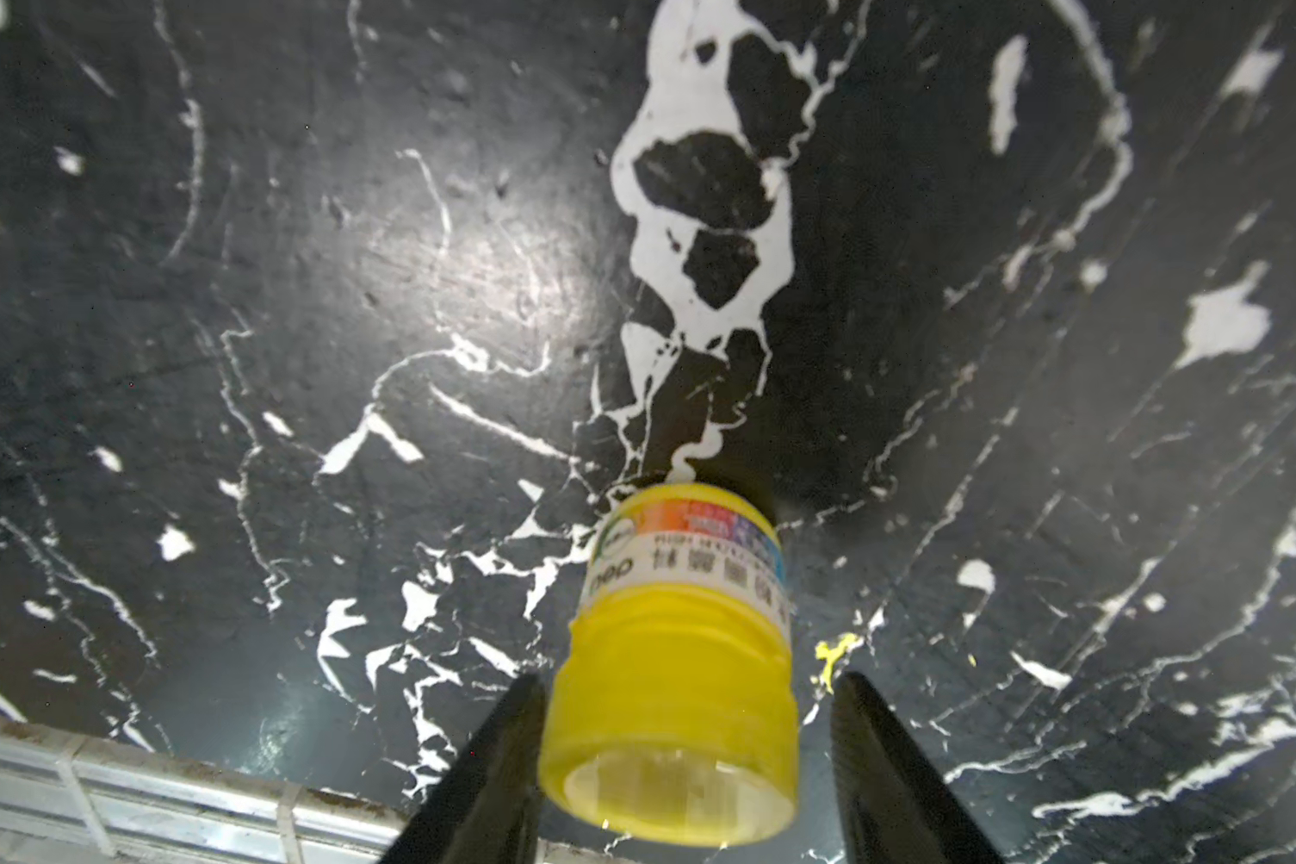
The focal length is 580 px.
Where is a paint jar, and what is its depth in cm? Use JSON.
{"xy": [668, 754], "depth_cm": 6.9}
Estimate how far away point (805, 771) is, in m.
0.137
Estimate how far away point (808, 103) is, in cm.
6.8
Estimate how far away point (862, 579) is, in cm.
10.5
